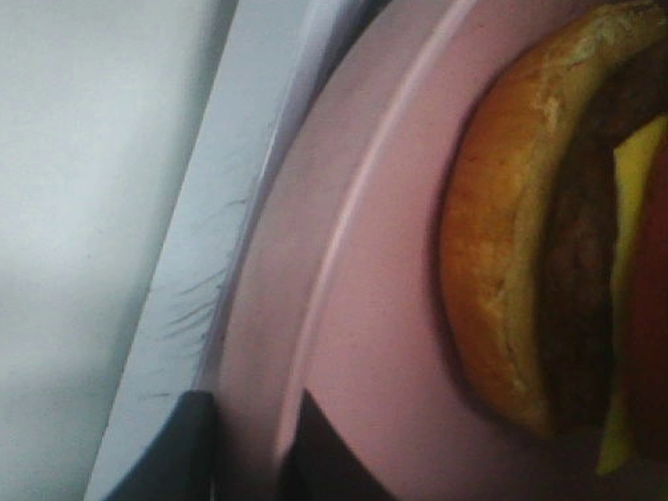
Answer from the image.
up or down, tool frame, gripper line to the burger, how far
a: 29 mm up b: 29 mm down

a

Tell me the sideways offset of the pink plate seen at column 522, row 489 relative to the end effector.
a: 86 mm to the left b: 86 mm to the right

b

Operator here: in the gripper camera, should I jog up or down to aim at the pink plate?
a: down b: up

a

how far is the pink plate in front of gripper along the direction its pointing
a: 61 mm b: 35 mm

a

how far forward along the gripper's axis is the burger relative to the finger tips
a: 36 mm b: 135 mm c: 56 mm d: 87 mm

a

From the jaws, how far left or right is the burger?
a: 68 mm to the left b: 68 mm to the right

b

